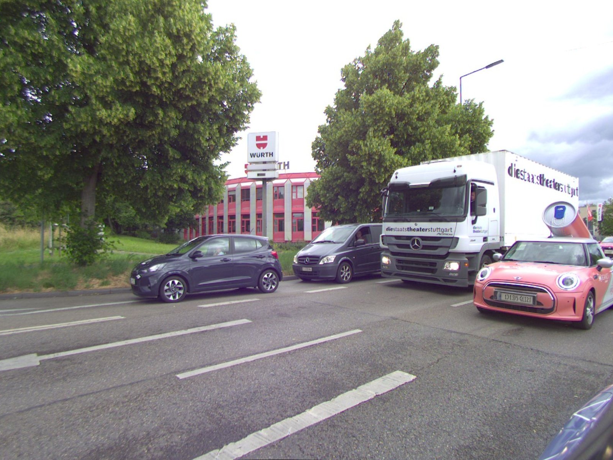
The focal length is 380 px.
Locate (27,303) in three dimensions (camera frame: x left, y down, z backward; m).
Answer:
(6.29, 1.59, -8.19)

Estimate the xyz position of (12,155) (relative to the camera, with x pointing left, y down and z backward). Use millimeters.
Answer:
(8188, -2007, -10028)

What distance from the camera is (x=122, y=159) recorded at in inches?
395

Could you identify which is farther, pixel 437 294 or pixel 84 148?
pixel 84 148

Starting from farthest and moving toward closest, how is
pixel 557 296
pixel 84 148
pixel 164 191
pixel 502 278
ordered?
pixel 164 191 → pixel 84 148 → pixel 502 278 → pixel 557 296

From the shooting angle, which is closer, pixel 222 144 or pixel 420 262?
pixel 420 262

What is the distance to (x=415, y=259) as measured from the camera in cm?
1014

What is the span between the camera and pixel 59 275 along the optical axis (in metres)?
9.61

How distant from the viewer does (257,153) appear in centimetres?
2676

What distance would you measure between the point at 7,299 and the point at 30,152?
405 cm

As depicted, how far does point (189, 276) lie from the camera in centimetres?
829

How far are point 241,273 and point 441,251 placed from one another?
4.92 m

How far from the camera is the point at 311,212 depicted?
39.7 meters

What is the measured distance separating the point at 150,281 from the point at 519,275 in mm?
7030

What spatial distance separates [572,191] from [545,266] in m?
10.4

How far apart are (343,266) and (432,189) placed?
3.56 m

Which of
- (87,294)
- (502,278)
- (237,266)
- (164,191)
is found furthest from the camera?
(164,191)

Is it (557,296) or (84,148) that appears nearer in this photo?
(557,296)

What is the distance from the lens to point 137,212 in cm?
1393

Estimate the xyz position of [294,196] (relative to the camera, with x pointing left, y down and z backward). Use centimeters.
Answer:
(149, -378, -4522)

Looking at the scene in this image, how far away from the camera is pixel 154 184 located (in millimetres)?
11175

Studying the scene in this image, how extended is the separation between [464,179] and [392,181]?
2040 mm

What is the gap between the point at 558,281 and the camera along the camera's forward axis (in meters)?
6.26
